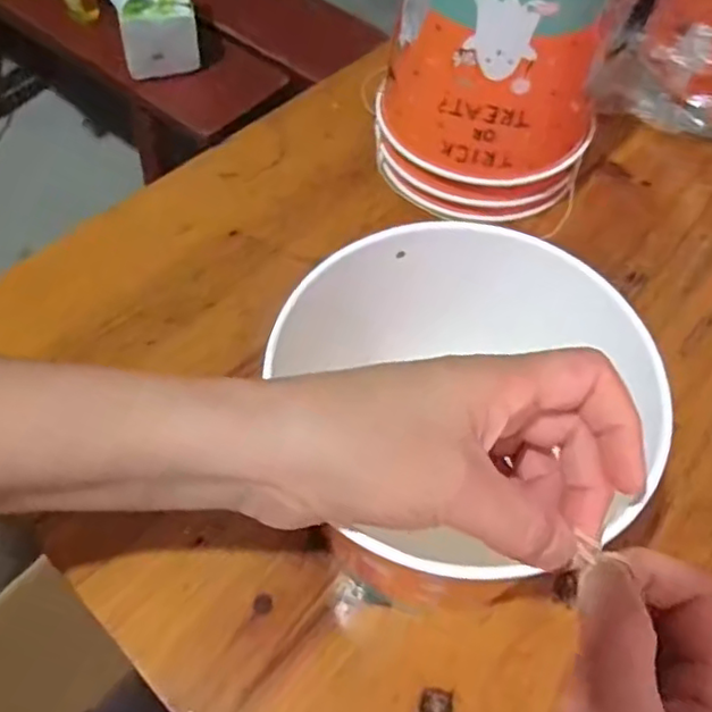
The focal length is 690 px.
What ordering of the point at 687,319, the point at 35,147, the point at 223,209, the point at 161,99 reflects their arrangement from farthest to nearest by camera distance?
1. the point at 35,147
2. the point at 161,99
3. the point at 223,209
4. the point at 687,319

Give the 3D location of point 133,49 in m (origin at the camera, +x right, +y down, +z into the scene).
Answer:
(-0.279, -0.385, 0.849)

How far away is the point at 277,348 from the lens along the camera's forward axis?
0.946 feet

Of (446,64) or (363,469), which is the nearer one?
(363,469)

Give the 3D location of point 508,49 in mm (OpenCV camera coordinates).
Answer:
(92, -186, 403)

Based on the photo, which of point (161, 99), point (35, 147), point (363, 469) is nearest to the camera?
point (363, 469)

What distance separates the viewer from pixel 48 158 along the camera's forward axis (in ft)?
5.19

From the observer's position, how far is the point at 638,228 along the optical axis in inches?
20.22

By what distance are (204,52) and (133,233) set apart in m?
0.53

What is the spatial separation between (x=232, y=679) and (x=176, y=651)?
3.2 centimetres

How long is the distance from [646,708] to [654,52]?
1.598 ft

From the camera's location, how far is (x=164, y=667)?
0.35m

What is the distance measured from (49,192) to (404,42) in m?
1.41

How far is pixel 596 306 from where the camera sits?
302 mm

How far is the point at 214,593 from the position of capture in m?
0.37

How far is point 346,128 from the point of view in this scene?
0.57m

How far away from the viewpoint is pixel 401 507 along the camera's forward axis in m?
0.21

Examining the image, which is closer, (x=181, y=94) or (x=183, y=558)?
(x=183, y=558)

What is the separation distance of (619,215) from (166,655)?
42.6 centimetres

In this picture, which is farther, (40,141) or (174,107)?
(40,141)

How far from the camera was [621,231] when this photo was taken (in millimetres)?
512

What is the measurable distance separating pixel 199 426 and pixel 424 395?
7.0cm

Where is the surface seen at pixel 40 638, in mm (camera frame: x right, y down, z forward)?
(-271, 242, 617)
